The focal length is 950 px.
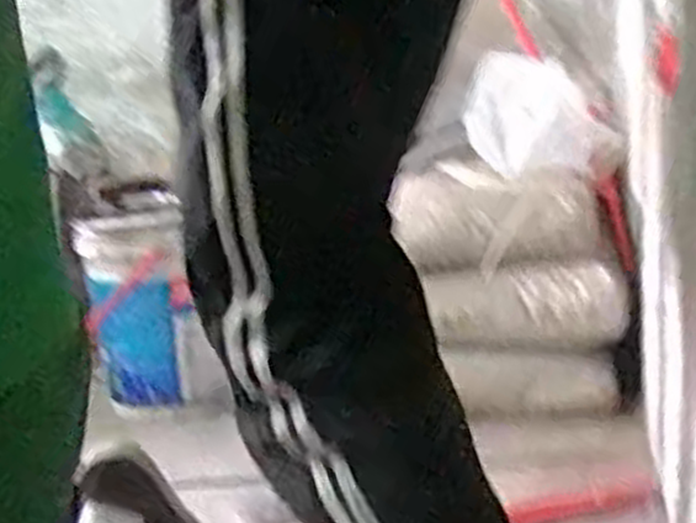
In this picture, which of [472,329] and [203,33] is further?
[472,329]

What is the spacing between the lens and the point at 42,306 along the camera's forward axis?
26.0 centimetres

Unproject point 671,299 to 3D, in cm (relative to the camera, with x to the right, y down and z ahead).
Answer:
(37.7, 4.4, 109.7)

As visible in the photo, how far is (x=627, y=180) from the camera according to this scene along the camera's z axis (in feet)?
5.317

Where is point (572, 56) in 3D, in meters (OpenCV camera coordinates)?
(0.439, -0.401, 1.856)

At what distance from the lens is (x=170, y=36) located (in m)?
0.671

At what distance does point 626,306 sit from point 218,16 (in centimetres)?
96.6

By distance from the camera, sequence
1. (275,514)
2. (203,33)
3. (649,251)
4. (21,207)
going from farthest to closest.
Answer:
(649,251) → (275,514) → (203,33) → (21,207)

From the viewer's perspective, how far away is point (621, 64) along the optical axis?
5.887 feet

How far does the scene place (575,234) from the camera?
1.459 meters

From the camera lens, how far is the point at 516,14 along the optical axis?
1.876 metres

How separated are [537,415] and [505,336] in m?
0.134

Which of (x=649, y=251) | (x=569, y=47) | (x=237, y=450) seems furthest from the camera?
(x=569, y=47)

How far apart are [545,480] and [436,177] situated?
52.8 centimetres

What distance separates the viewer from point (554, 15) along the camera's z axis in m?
1.846

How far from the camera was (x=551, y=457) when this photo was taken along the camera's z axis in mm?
1482

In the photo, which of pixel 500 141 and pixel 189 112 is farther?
pixel 500 141

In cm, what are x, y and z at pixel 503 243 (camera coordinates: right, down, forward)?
(24.3, -2.8, 148.0)

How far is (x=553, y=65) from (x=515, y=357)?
0.574 meters

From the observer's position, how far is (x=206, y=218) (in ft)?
2.221

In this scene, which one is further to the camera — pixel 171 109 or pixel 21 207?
pixel 171 109

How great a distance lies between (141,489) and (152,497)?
1.7 centimetres

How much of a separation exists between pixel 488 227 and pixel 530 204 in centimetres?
7.5
